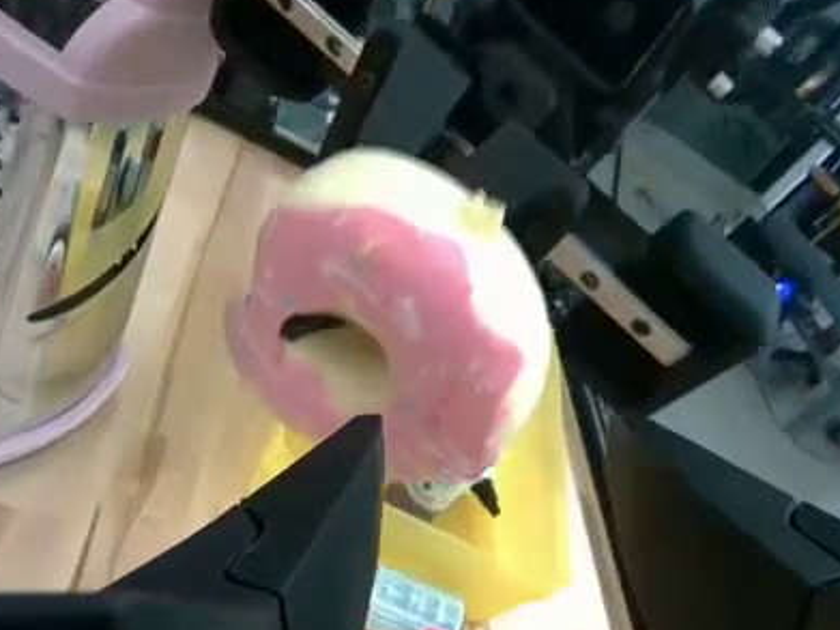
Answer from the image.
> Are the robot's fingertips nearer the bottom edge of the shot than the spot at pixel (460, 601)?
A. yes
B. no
B.
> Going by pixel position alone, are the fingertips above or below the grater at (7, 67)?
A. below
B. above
A.
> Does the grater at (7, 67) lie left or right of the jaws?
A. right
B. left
B.
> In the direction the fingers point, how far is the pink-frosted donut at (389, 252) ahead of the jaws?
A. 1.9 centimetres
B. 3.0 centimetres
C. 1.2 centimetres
B.
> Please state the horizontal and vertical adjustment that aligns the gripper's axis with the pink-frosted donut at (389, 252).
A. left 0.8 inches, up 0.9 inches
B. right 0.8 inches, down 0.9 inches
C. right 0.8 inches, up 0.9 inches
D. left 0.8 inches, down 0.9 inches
A.
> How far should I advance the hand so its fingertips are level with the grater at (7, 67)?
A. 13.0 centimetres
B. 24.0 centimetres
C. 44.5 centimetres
A.
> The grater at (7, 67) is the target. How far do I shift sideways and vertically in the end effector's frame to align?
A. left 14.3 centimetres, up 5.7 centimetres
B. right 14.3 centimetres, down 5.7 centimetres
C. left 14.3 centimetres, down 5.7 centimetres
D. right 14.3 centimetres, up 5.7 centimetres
A.
